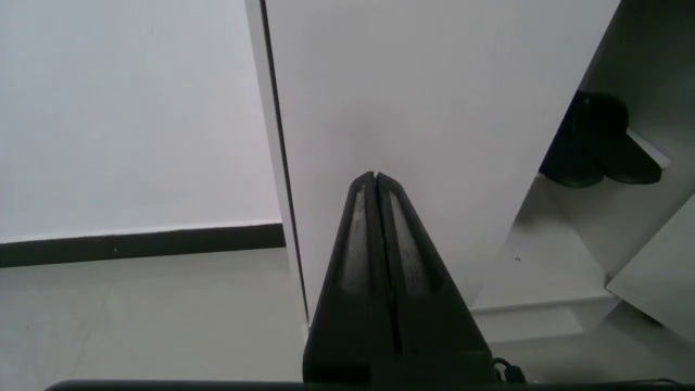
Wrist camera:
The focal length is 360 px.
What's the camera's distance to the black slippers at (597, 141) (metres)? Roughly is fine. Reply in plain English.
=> 0.50m, roughly.
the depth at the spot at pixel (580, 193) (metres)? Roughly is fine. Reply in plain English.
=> It's about 0.67m away.
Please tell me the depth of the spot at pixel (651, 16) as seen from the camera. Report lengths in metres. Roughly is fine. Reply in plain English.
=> The spot at pixel (651, 16) sits about 0.52m away.
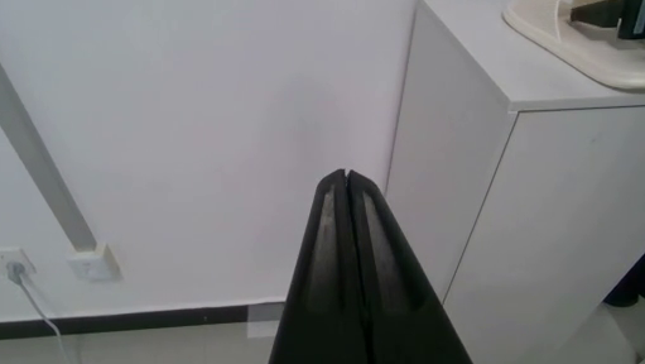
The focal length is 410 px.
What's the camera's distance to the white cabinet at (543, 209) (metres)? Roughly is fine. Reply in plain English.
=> 0.45m, roughly.
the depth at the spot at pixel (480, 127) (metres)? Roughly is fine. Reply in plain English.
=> It's about 0.43m away.
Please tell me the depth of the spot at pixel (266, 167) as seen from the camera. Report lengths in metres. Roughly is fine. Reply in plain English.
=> The spot at pixel (266, 167) sits about 0.78m away.
